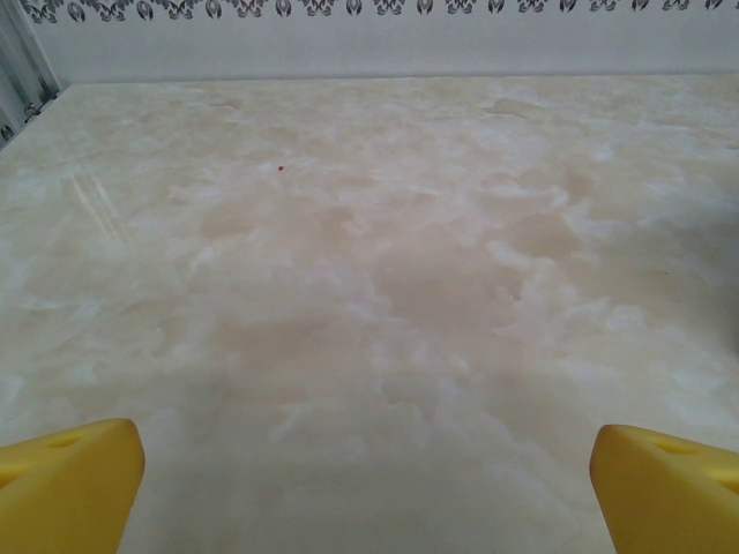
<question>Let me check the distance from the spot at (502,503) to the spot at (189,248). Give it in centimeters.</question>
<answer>Approximately 19.0 centimeters.</answer>
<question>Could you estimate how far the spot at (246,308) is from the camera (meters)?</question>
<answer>Approximately 0.212 meters.</answer>
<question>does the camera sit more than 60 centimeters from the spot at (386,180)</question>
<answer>Nope.</answer>
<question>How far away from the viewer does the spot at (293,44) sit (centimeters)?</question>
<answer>Approximately 40.3 centimeters.</answer>
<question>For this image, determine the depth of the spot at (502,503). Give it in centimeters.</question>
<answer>Approximately 15.1 centimeters.</answer>
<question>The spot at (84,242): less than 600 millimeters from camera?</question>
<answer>Yep.</answer>
